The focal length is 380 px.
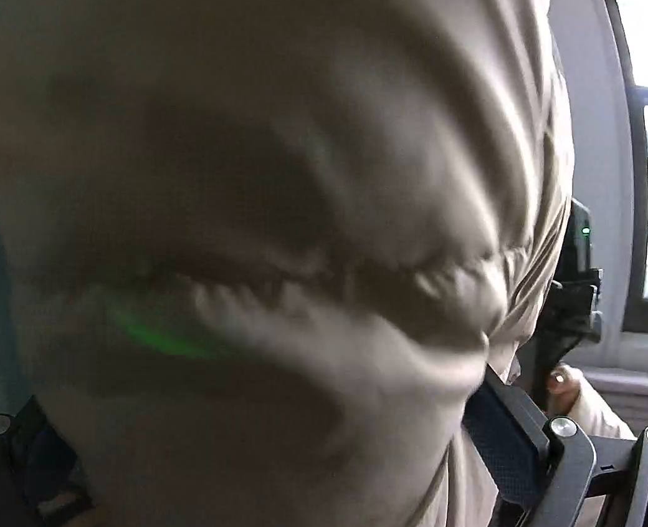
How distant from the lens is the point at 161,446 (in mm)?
62

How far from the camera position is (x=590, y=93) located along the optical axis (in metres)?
0.743

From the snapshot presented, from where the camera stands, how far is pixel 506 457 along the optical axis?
0.078m

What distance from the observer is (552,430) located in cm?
7.0

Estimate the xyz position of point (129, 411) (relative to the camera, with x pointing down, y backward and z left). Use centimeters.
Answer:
(2.9, -6.1, 3.5)

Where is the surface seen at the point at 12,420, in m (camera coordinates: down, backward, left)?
(0.038, -0.059, 0.067)

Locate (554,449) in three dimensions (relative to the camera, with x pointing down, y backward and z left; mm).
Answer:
(42, -67, -53)

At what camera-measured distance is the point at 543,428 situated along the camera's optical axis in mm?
74

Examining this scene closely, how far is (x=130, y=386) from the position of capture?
60 mm

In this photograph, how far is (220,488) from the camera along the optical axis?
63mm

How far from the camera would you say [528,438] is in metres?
0.071

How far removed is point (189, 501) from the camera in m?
0.063
